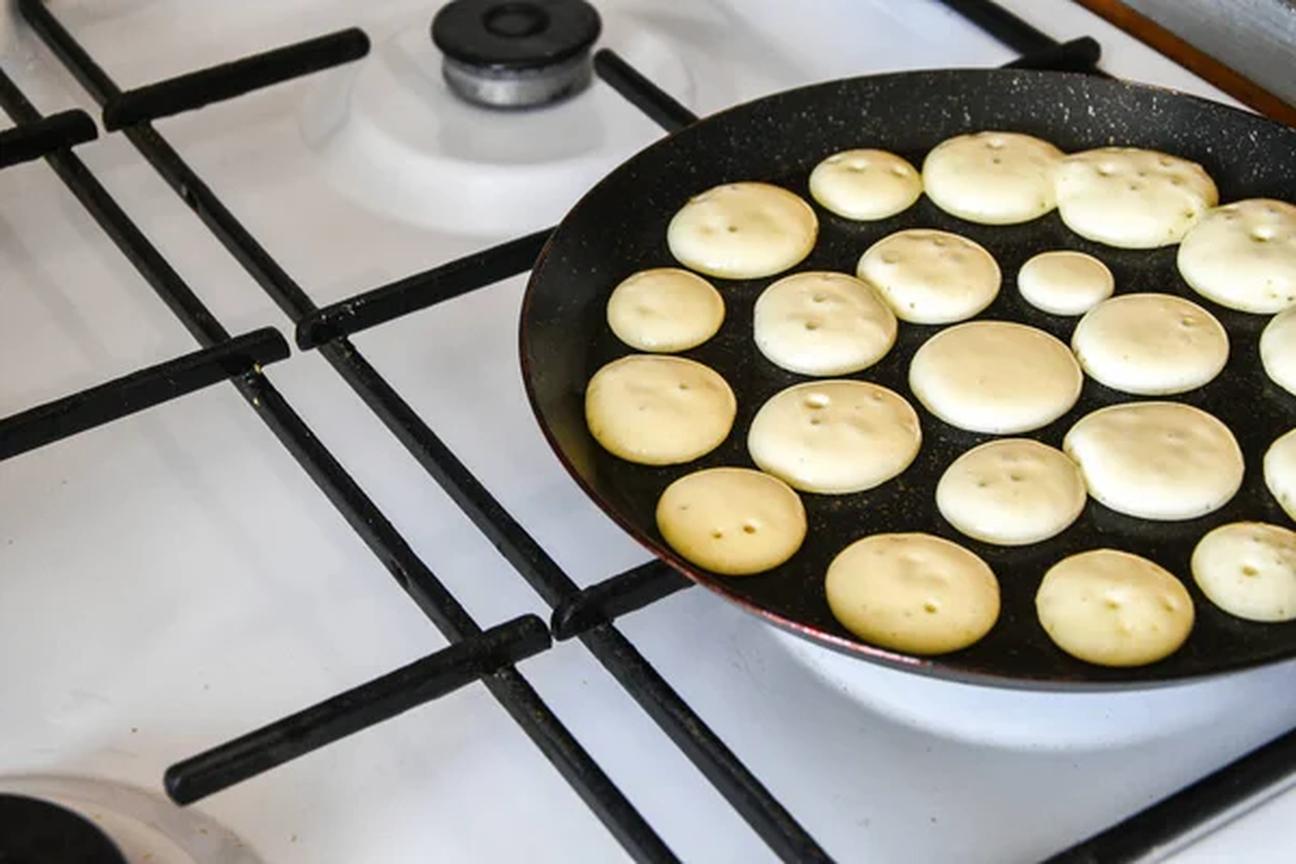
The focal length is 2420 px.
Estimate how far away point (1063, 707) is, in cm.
75.4
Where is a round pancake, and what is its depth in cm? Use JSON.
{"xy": [1156, 459], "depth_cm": 80.1}
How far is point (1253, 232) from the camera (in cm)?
87.7
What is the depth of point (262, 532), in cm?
80.7
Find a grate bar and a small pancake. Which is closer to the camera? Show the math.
Grate bar: at (355, 711), depth ≈ 70.3 cm
Small pancake: at (834, 437), depth ≈ 81.2 cm
Compare the depths: 70.3 < 81.2
Answer: grate bar
